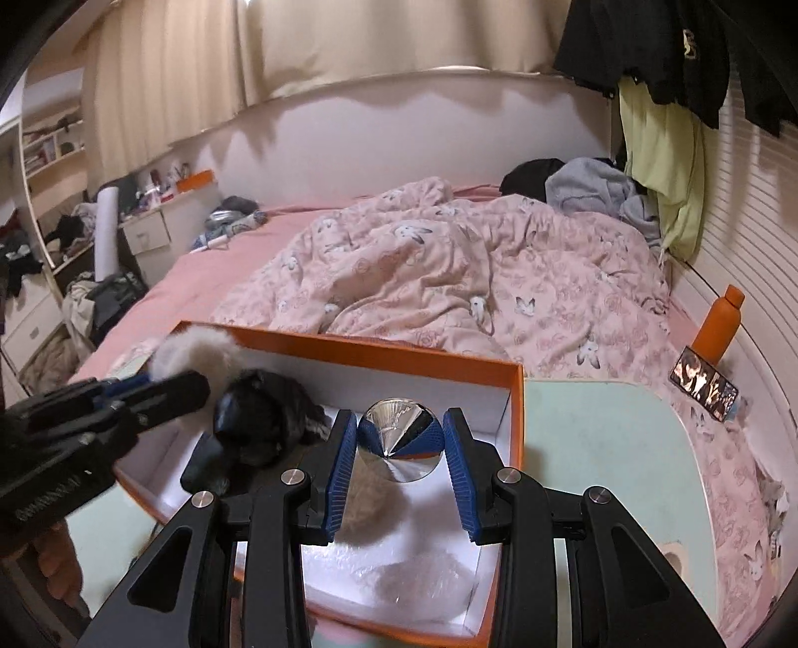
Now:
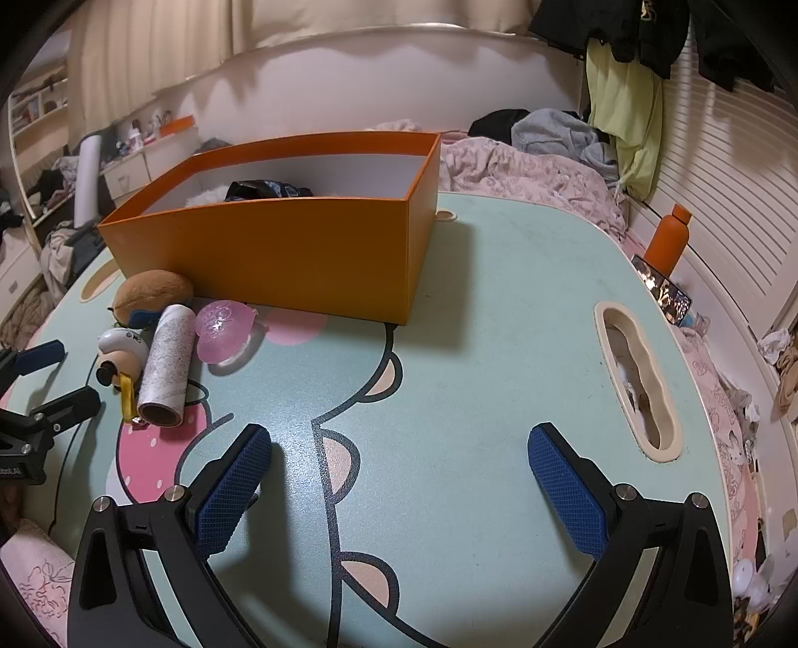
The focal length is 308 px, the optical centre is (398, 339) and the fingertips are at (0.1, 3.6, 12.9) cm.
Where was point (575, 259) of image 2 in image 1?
[644, 479]
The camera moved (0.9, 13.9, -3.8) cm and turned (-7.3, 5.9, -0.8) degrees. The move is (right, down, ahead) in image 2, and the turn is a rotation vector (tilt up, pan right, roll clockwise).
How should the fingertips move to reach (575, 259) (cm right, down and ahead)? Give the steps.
In image 1: (644, 479)
Lens distortion: too large to triangulate
Estimated depth ~ 20.6 cm
Right of the camera ~ 13.8 cm
Down from the camera ~ -6.3 cm
From the fingertips = (right, down, depth) - fingertips = (13.8, -6.3, 20.6) - (0.1, 3.6, 12.9) = (13.7, -9.9, 7.7) cm
Between the fingers? no
